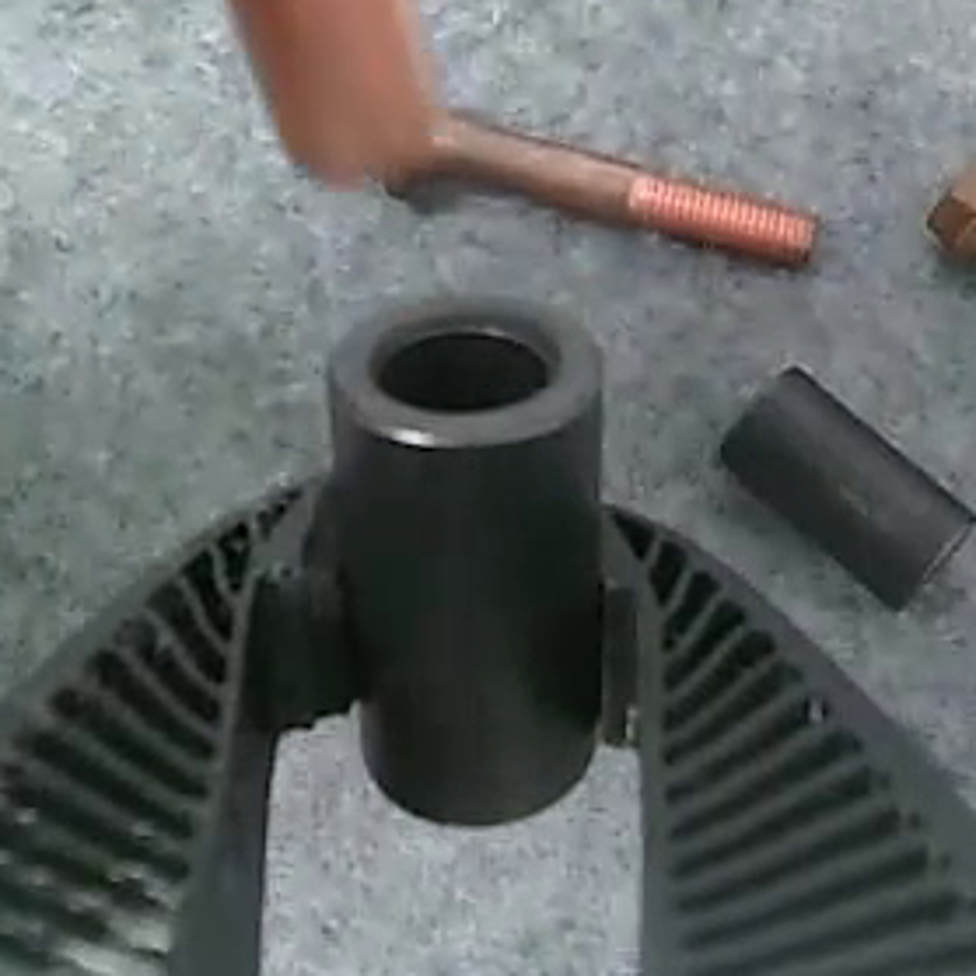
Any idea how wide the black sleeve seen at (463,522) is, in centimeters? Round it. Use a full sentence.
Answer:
The breadth of the black sleeve seen at (463,522) is about 2 centimeters.
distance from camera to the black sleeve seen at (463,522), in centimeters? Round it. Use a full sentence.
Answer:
The depth at the black sleeve seen at (463,522) is 11 centimeters.
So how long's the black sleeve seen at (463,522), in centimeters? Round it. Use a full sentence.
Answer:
From one end to the other, the black sleeve seen at (463,522) is roughly 4 centimeters.
